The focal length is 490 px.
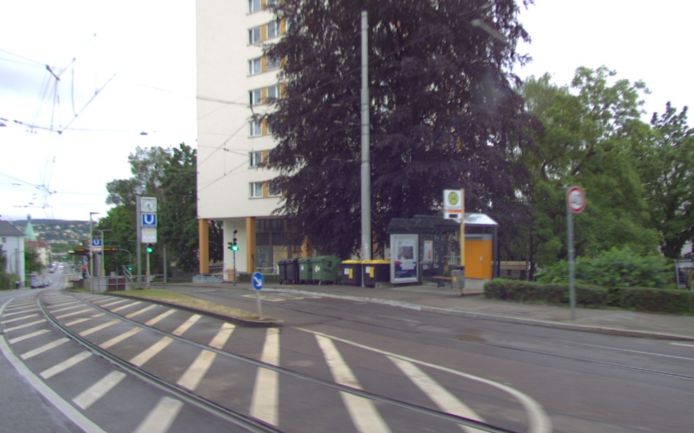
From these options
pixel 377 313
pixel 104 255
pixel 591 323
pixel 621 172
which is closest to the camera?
pixel 591 323

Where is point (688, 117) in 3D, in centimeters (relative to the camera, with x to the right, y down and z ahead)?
(2151, -606, 3028)

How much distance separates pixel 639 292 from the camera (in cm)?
1286

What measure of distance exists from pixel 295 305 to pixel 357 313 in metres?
2.41

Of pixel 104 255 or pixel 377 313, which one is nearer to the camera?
pixel 377 313

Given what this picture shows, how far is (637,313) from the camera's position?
1062cm

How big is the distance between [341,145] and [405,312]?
45.2ft

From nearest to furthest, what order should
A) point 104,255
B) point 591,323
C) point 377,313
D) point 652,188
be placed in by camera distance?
point 591,323, point 377,313, point 652,188, point 104,255

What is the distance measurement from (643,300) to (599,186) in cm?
1900

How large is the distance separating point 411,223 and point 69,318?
13.3m

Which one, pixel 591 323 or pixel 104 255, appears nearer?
pixel 591 323

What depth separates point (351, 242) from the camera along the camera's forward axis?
26.6m

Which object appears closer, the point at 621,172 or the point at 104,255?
the point at 621,172

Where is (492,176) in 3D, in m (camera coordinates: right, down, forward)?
(8.04, -2.12, 26.87)

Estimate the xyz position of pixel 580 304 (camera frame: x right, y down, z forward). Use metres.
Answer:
(5.97, 2.17, 12.21)

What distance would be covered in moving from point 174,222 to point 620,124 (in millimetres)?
46283

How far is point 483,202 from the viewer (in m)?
21.9

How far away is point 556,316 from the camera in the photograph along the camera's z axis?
10734 millimetres

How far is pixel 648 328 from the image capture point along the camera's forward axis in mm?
9501

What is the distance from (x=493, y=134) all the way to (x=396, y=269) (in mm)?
9382

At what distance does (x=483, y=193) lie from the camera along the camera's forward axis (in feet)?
72.5

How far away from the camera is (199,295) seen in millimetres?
15671

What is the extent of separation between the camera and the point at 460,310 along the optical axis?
12.4 m
